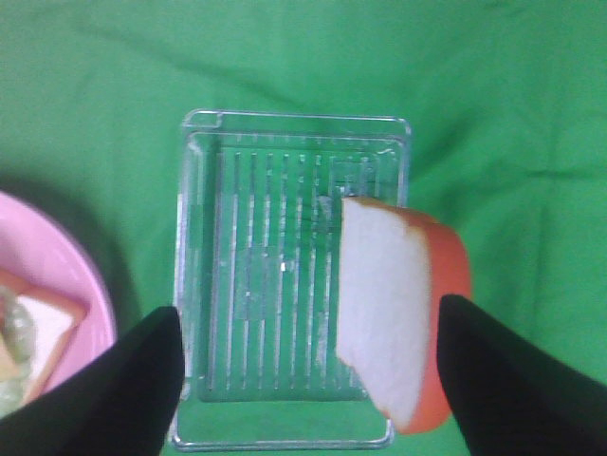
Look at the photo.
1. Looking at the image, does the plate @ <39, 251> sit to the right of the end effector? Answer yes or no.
no
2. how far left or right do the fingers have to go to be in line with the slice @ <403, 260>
right 2.0 inches
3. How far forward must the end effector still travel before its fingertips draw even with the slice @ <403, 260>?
around 4.0 inches
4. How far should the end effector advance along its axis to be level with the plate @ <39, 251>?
around 7.2 inches
